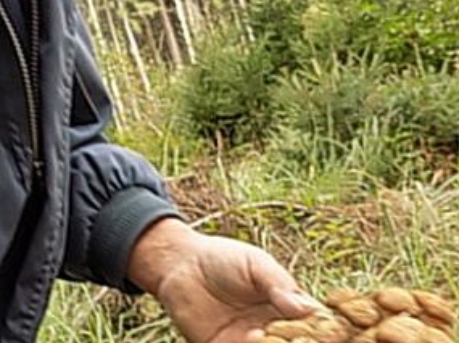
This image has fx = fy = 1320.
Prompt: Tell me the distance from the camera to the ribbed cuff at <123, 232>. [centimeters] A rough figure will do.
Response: approximately 90 cm

